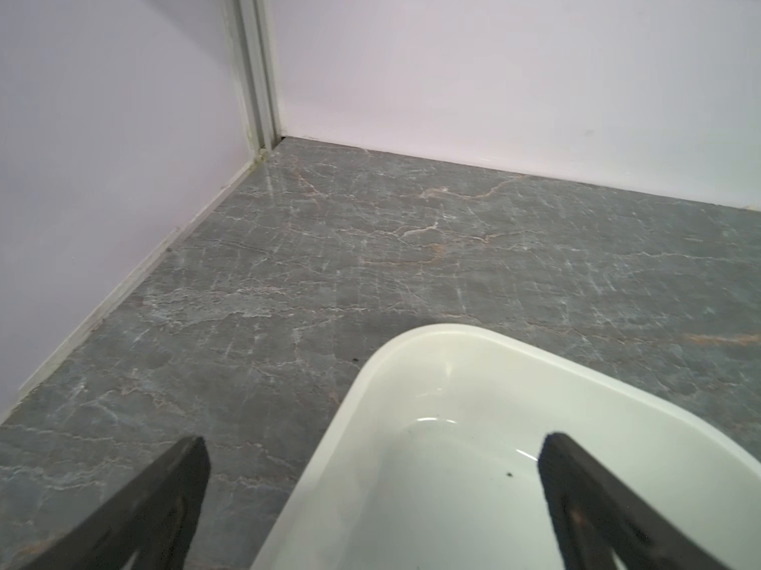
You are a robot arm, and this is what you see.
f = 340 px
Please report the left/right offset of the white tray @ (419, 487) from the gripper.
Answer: About 2.8 cm to the right.
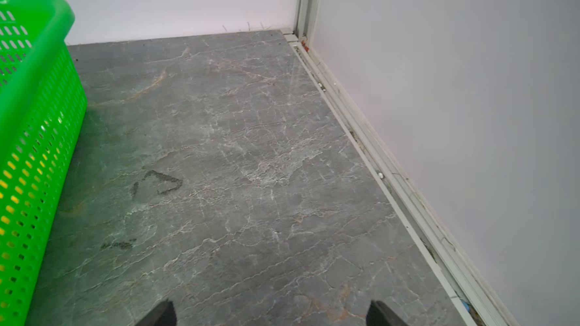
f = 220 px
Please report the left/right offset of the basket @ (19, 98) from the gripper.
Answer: About 16.5 cm to the left.
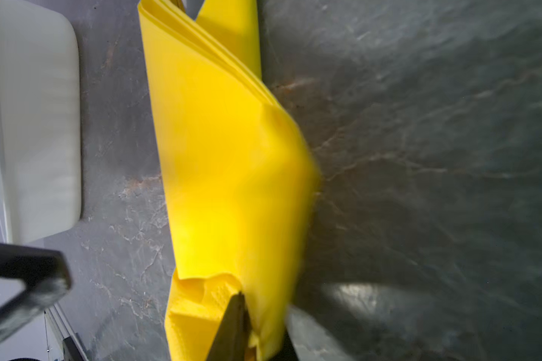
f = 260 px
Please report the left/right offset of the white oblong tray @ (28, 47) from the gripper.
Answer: About 19.0 cm to the left.
